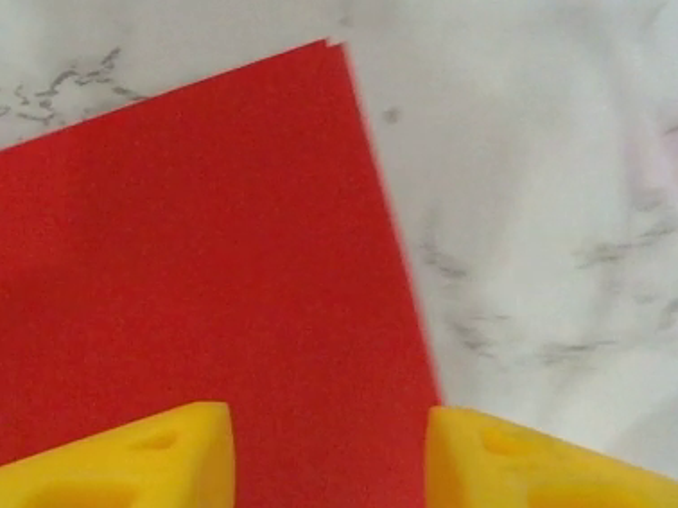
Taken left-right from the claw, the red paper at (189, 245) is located 2.6 cm to the left.
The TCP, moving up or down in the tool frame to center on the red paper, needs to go 0.7 cm up.
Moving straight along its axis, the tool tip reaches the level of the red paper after 4.0 cm.
